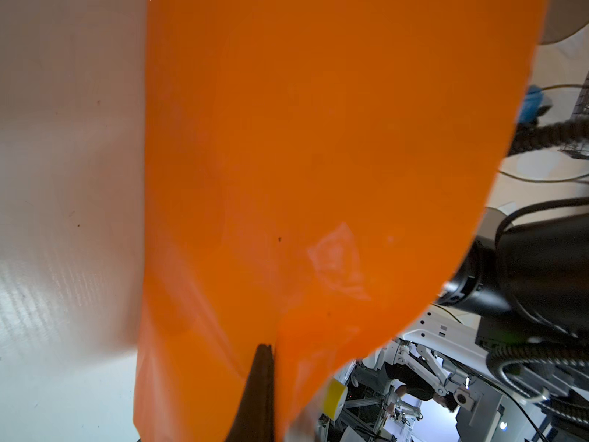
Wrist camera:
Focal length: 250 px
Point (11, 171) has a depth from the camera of 11.9 centimetres.
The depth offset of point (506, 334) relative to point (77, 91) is 6.5 centimetres.
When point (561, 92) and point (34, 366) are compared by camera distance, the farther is point (561, 92).
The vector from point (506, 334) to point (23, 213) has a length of 33.2 centimetres.
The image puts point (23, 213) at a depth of 12.7 centimetres.
